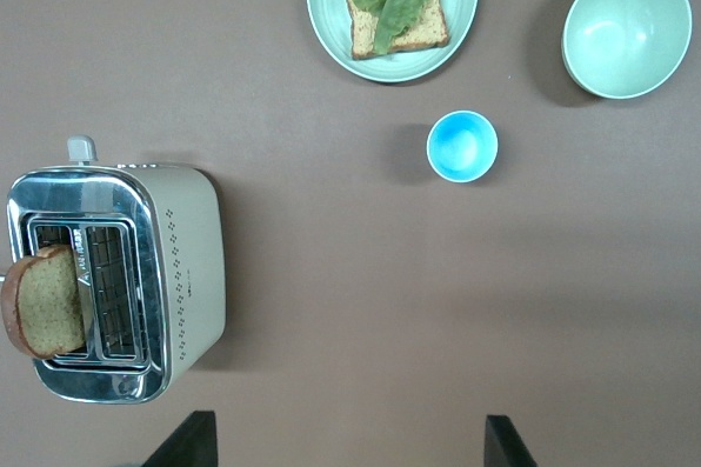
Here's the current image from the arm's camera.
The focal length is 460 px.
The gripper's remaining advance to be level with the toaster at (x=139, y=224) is 28.1 centimetres.
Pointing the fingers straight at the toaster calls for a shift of 22.3 centimetres left and 8.0 centimetres up.
